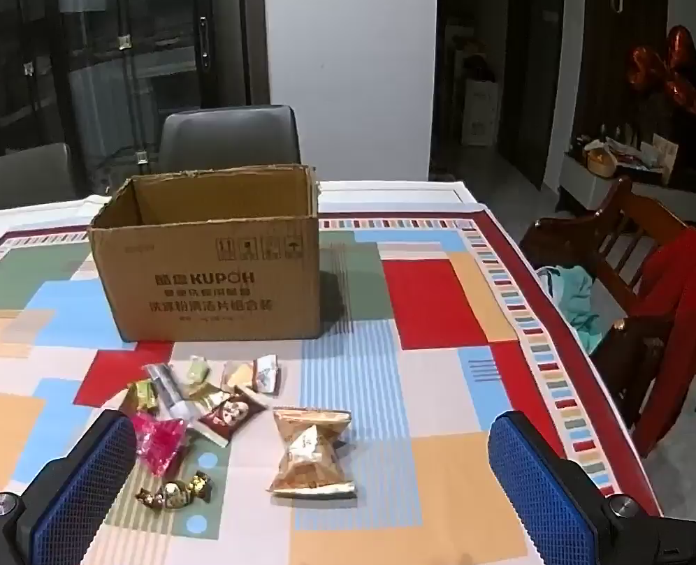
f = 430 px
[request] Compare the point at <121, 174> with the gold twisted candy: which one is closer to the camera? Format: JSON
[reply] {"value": "gold twisted candy"}
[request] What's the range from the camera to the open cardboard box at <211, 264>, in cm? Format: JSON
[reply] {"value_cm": 39.8}
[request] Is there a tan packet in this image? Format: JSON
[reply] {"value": true}
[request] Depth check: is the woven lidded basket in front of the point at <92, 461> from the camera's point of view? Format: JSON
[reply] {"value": null}
